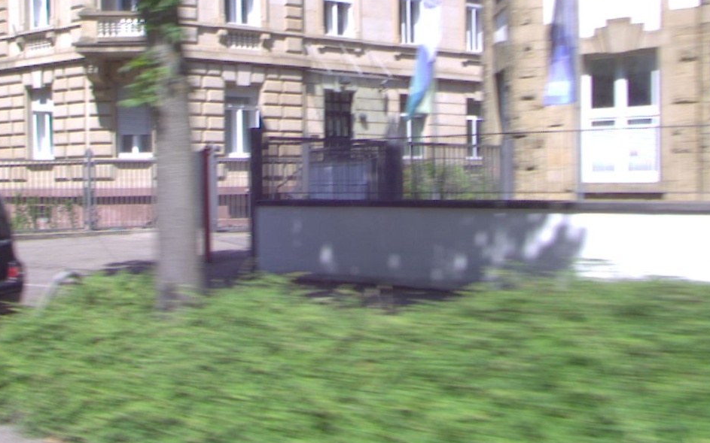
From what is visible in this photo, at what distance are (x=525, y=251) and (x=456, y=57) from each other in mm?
18227

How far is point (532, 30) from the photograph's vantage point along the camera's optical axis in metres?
14.0

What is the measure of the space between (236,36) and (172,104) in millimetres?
16053

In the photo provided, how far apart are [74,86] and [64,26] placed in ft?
5.56

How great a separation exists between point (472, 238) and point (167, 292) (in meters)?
4.15

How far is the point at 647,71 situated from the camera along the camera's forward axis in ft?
45.6

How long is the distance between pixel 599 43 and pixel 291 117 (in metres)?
10.3

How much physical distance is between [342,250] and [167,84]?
437 cm

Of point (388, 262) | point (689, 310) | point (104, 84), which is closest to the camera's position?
point (689, 310)

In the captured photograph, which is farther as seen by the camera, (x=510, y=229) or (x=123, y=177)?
(x=123, y=177)

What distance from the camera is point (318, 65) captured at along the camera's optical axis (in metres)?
22.2

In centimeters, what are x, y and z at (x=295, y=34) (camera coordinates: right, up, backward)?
(-180, 535, -2177)

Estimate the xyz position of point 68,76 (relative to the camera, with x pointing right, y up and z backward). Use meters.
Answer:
(-8.01, 3.91, -20.06)

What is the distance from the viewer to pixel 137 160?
1896 centimetres

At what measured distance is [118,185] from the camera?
1968 centimetres

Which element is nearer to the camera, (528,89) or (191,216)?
(191,216)

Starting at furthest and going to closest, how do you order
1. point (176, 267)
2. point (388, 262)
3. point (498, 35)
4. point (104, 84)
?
point (104, 84)
point (498, 35)
point (388, 262)
point (176, 267)

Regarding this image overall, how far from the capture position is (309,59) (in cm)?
2223

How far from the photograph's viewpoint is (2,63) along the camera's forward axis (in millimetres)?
21140

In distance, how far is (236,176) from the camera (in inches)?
825

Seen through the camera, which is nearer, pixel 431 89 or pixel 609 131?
pixel 431 89

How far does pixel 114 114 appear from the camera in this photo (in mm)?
19791

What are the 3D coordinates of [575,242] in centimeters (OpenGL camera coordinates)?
(234, -21, -809)
